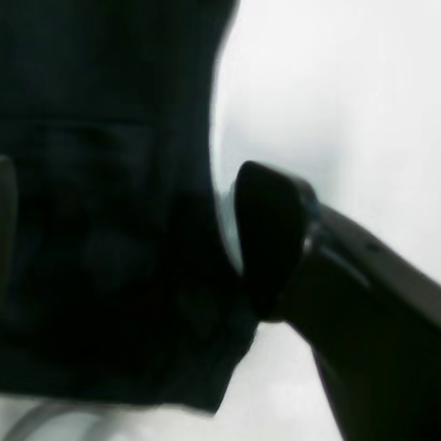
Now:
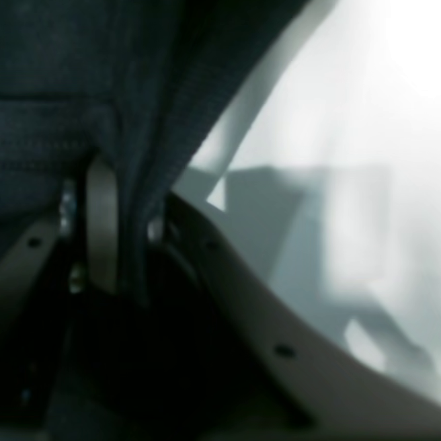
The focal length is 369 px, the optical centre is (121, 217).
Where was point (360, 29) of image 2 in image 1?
[247, 98]
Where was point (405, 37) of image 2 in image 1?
[269, 104]
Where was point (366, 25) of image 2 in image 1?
[250, 96]
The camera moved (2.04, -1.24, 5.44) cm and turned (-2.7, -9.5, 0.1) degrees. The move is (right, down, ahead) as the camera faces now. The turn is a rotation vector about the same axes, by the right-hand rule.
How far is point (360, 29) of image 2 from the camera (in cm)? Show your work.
In image 1: (247, 98)
Lens distortion: small
With the camera's turn undone = (247, 98) rotated by (2.7, 9.5, -0.1) degrees = (323, 68)
Parallax in y = 68 - 29 = 39 px
Pixels from centre = 68 - 217 = -149 px
Depth = (focal length · move down - pixels from centre · move ahead) / parallax = (369 · (-1.24) - (-149) · 5.44) / 39 = (-457.56 - (-810.56)) / 39 = 353 / 39 = 9.1 cm
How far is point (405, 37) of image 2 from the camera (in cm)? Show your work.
In image 1: (269, 104)
Lens distortion: small
With the camera's turn undone = (269, 104) rotated by (2.7, 9.5, -0.1) degrees = (349, 73)
Parallax in x = 349 - 405 = -56 px
Pixels from centre = 349 - 121 = 228 px
Depth = (focal length · move right - pixels from centre · move ahead) / parallax = (369 · 2.04 - 228 · 5.44) / (-56) = (752.76 - 1240.32) / (-56) = -487.56 / (-56) = 8.7 cm
